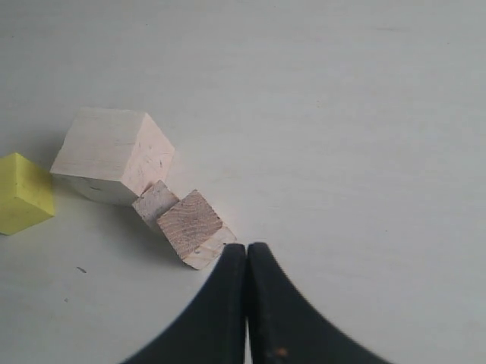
To line the large cube @ (26, 185) up horizontally with the pale wooden cube @ (115, 153) in the image, which way should it not slide, right or left? Left
If the large cube @ (26, 185) and the pale wooden cube @ (115, 153) were accidentally swapped, on which side of the pale wooden cube @ (115, 153) would the large cube @ (26, 185) then be, left or right? Right
